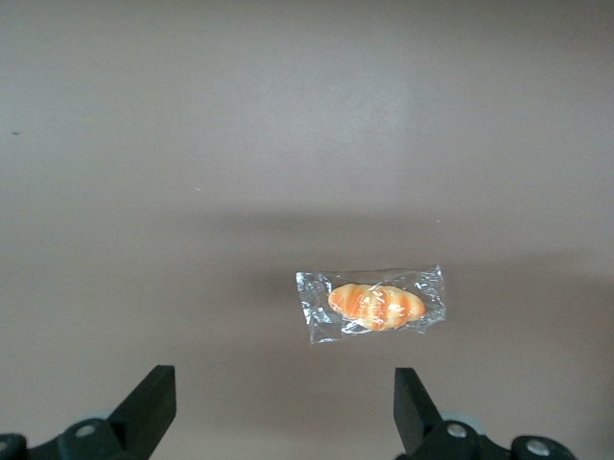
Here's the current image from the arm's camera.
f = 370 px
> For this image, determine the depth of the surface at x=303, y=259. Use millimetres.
That's 529 mm.
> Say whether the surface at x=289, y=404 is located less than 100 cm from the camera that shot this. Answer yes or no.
yes
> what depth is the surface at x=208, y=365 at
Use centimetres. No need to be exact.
I'd estimate 57 cm.
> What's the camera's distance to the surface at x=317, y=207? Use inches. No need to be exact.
Looks like 20 in.
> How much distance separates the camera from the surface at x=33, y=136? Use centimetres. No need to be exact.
Its depth is about 51 cm.
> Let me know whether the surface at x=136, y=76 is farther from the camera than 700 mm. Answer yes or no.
no
